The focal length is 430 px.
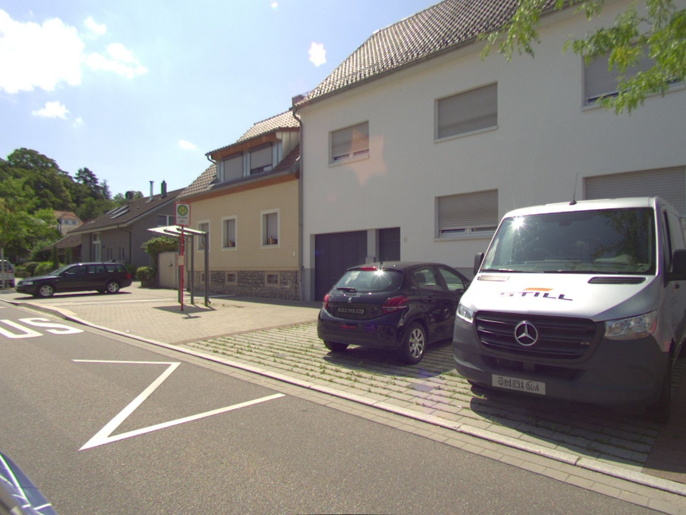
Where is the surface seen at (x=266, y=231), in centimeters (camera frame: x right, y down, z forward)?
(-332, -107, 1850)

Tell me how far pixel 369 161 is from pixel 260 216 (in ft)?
20.1

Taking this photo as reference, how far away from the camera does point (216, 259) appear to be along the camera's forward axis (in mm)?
20815

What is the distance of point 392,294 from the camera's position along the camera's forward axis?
610cm

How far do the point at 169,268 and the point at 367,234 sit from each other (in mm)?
14714

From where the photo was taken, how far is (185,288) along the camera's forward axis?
18.7 meters

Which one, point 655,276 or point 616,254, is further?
point 616,254

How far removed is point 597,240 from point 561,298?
2259 millimetres

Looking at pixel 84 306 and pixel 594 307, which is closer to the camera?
pixel 594 307

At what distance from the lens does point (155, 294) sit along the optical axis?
15.6 meters

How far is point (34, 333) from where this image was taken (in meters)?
7.88

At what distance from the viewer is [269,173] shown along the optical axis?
1775cm

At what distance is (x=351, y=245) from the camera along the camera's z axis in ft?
50.3

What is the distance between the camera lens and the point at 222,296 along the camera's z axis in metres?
15.1

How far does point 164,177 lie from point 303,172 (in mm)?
28435

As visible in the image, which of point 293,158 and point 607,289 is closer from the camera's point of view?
point 607,289

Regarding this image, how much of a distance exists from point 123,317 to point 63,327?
4.67 feet

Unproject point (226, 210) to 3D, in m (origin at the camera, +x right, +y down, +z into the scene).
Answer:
(-5.54, -2.18, 20.26)

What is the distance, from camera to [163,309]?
37.7 feet

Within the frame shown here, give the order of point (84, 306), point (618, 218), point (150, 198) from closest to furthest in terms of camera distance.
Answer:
point (618, 218) → point (84, 306) → point (150, 198)

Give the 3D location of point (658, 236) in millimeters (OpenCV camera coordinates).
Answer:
(3745, -246, 5048)

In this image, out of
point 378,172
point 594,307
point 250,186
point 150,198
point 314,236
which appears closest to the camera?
point 594,307

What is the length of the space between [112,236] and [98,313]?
3079cm
